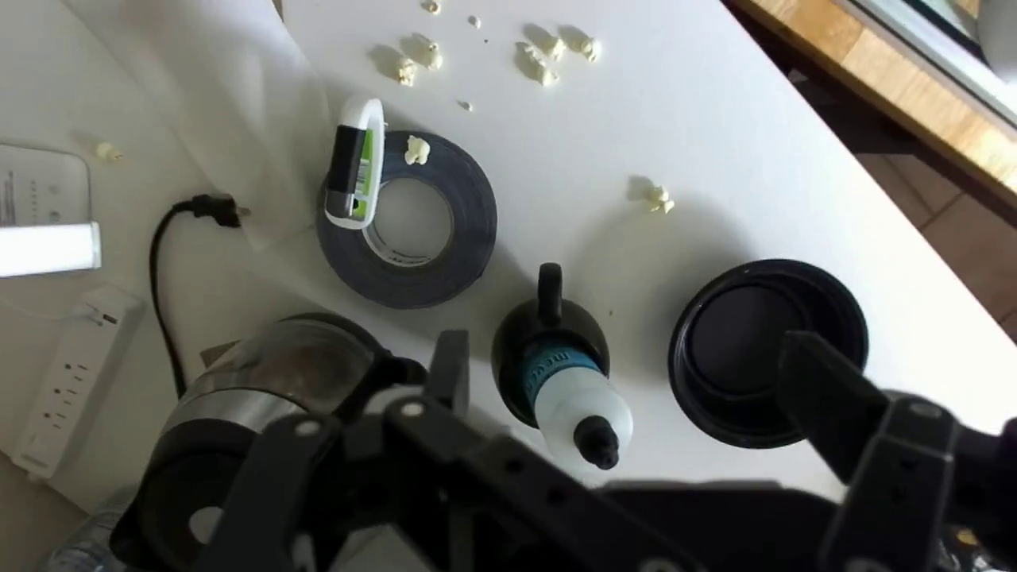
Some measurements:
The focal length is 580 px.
**Question:** Can you estimate how long the power strip at x=75, y=380 is? In inches, please. Answer in JSON.
**Answer:** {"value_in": 8.2}

**Question:** Give me the range from the camera to the white particles at x=548, y=72. In inches, please. Answer in JSON.
**Answer:** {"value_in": 20.1}

